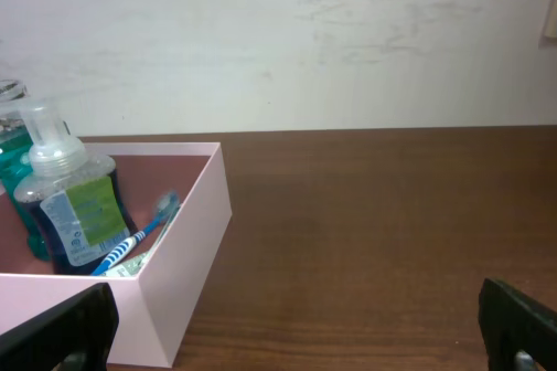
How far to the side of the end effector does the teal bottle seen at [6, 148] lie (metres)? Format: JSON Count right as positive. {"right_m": -0.247}
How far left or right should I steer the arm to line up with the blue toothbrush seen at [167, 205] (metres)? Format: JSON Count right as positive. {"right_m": -0.139}
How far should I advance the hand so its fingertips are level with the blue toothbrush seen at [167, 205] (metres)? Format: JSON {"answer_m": 0.280}
